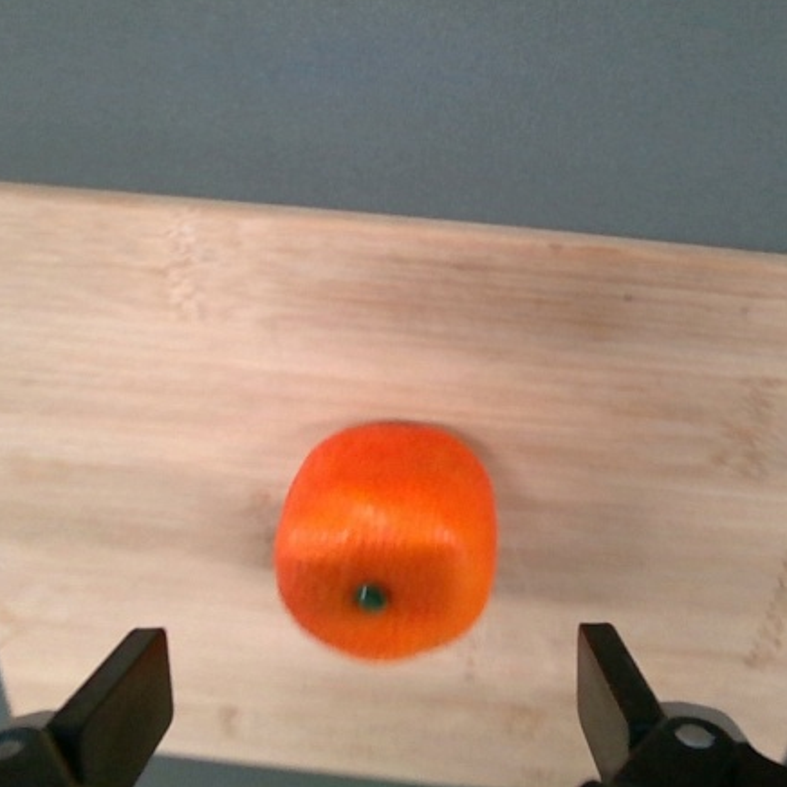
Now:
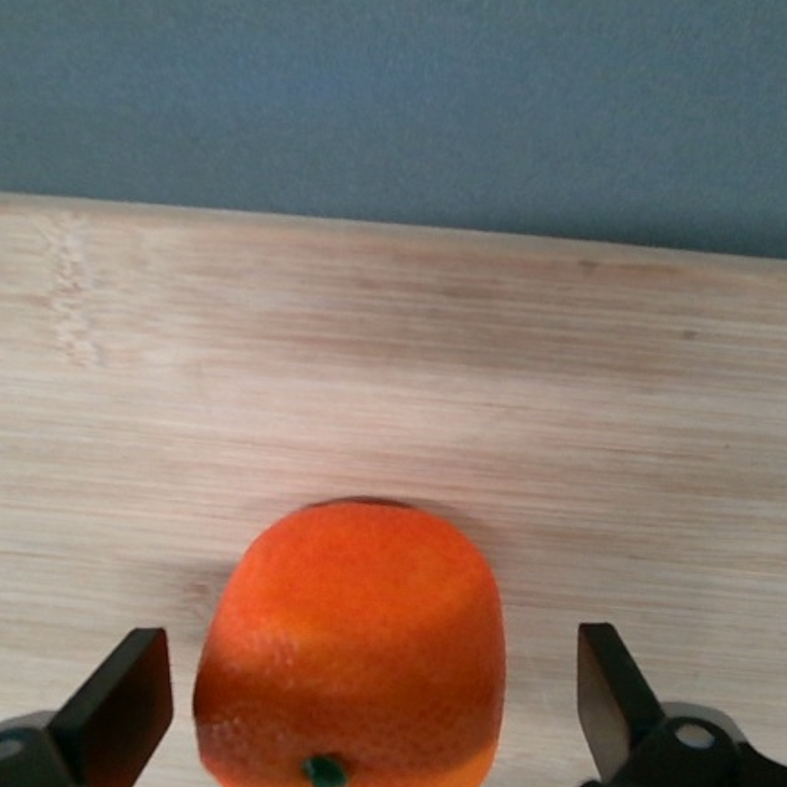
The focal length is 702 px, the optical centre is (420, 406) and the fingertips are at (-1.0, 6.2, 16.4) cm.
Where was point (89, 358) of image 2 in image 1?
[193, 314]
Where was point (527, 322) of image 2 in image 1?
[513, 288]
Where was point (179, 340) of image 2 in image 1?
[261, 301]
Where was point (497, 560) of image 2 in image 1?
[491, 469]
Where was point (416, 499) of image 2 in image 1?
[431, 422]
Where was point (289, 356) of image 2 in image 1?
[341, 313]
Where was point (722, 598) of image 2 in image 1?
[659, 499]
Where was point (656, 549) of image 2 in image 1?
[608, 461]
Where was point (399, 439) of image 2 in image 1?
[420, 375]
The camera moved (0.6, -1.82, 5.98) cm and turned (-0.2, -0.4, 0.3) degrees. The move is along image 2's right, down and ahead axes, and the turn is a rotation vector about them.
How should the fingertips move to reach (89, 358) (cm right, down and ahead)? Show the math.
Same point in image 1: (193, 314)
Lens distortion: small
Corrected for the turn = (193, 314) rotated by (0.2, 0.4, -0.3) degrees = (198, 313)
Parallax in x = 198 - 89 = 109 px
Pixels from centre = 198 - 420 = -222 px
Depth = (focal length · move right - pixels from centre · move ahead) / parallax = (702 · 0.6 - (-222) · 5.98) / 109 = (421.2 - (-1327.56)) / 109 = 1748.76 / 109 = 16.0 cm
Right of the camera = (x - centre x) · depth / focal length = (89 - 420) · 16.0 / 702 = -7.5 cm
Down from the camera = (y - centre y) · depth / focal length = (358 - 406) · 16.0 / 702 = -1.1 cm
Offset = (right, down, depth) - fingertips = (-7.5, -1.1, 16.0) - (-1.0, 6.2, 16.4) = (-6.5, -7.3, -0.4) cm
If I closed now, would that point be between the fingertips? no
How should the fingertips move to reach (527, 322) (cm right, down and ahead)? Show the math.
Same point in image 1: (513, 288)
Lens distortion: small
Corrected for the turn = (513, 288) rotated by (0.2, 0.4, -0.3) degrees = (517, 285)
Parallax in y = 285 - 322 = -37 px
Pixels from centre = 285 - 406 = -121 px
Depth = (focal length · move down - pixels from centre · move ahead) / parallax = (702 · (-1.82) - (-121) · 5.98) / (-37) = (-1277.64 - (-723.58)) / (-37) = -554.06 / (-37) = 15.0 cm
Right of the camera = (x - centre x) · depth / focal length = (527 - 420) · 15.0 / 702 = 2.3 cm
Down from the camera = (y - centre y) · depth / focal length = (322 - 406) · 15.0 / 702 = -1.8 cm
Offset = (right, down, depth) - fingertips = (2.3, -1.8, 15.0) - (-1.0, 6.2, 16.4) = (3.3, -8.0, -1.4) cm
If I closed now, would that point be between the fingertips? no
